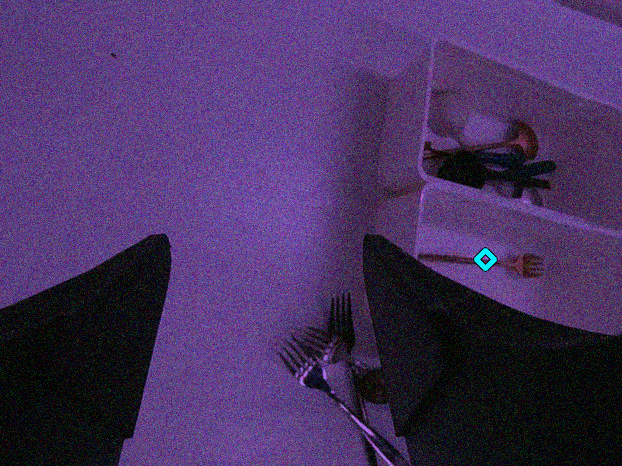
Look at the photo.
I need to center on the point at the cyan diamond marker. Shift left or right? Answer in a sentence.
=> Aligning the TCP with the point at the cyan diamond marker requires a shift to the right.
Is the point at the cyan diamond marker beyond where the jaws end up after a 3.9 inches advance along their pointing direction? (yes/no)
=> Yes
